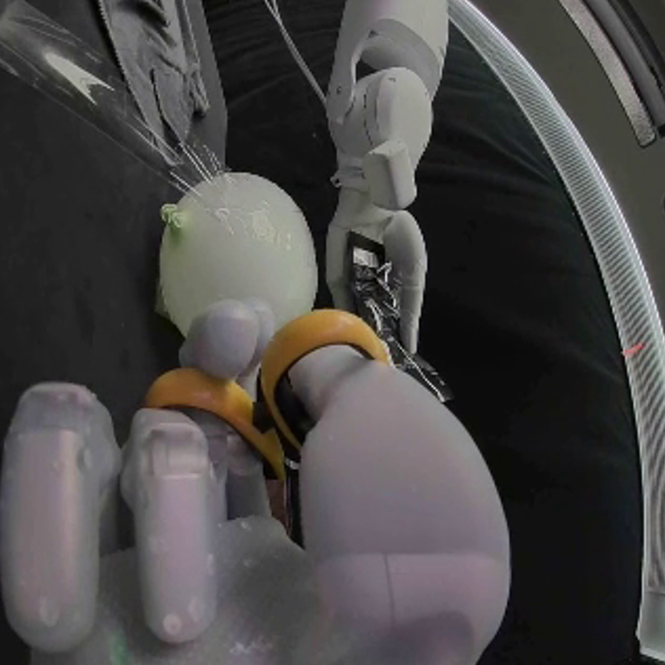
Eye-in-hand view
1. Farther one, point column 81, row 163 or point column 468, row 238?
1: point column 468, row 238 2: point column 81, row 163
1
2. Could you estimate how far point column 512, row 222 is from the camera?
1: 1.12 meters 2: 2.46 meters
1
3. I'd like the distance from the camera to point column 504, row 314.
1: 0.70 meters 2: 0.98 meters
2
